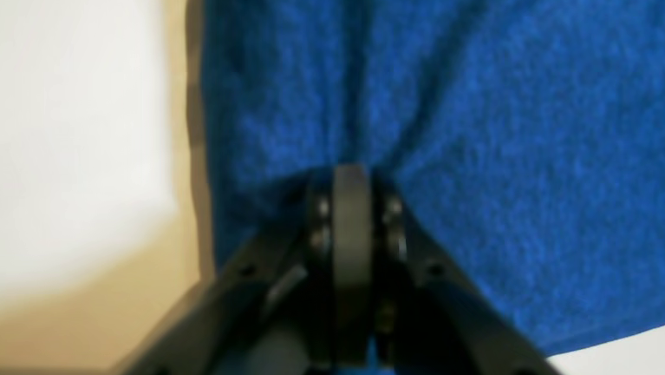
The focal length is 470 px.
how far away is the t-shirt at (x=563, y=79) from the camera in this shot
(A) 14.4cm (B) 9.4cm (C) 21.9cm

A

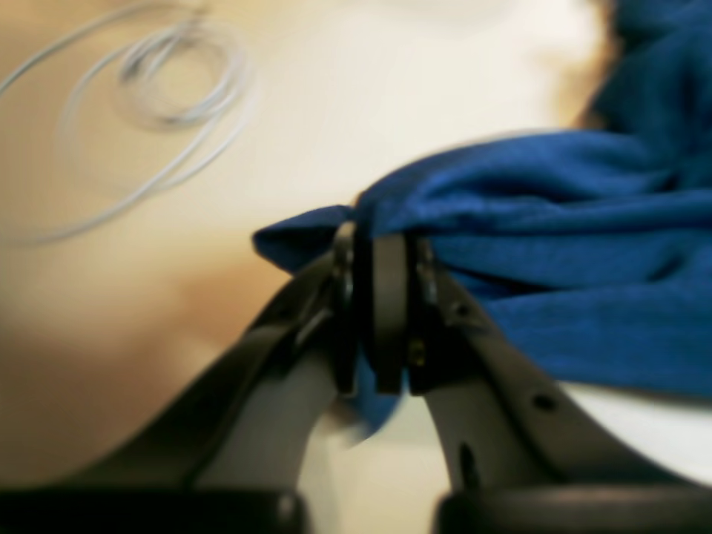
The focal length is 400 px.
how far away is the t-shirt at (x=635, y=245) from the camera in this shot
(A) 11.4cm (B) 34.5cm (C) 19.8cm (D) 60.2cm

C

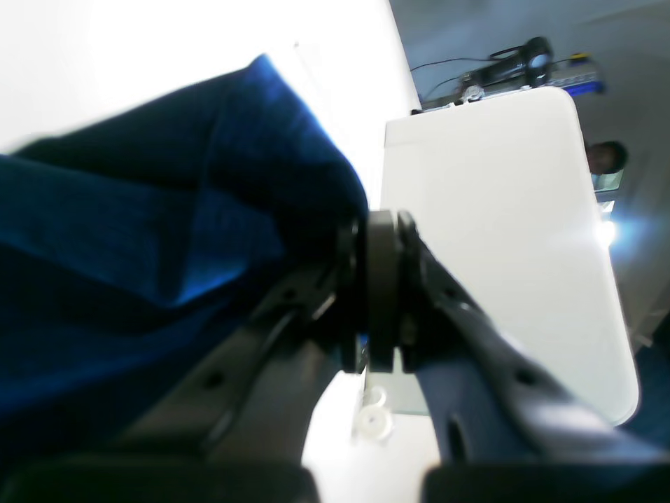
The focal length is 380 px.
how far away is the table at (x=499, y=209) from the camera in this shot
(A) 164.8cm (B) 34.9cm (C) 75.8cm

C

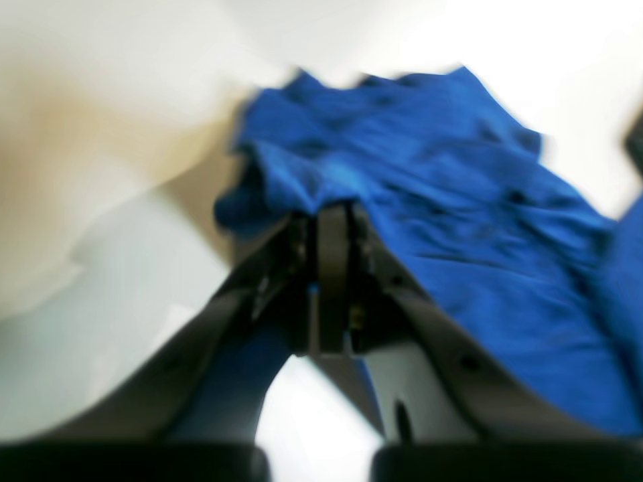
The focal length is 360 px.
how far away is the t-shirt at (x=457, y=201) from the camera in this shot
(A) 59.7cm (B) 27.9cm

B

